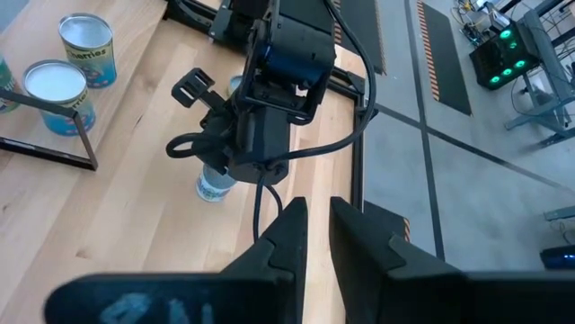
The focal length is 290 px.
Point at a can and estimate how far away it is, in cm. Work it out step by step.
Position in the image: (84, 31)
Opposite edges: (67, 57), (111, 42)
Size in pixels = √((111 − 67)² + (57 − 42)²) = 46 px
True size ≈ 6.8 cm
Distance from the camera = focal length × true size ÷ size in pixels = 290 × 6.8 ÷ 46 = 42.9 cm
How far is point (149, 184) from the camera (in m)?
0.515
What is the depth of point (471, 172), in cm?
239.9
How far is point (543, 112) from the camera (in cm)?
274.2
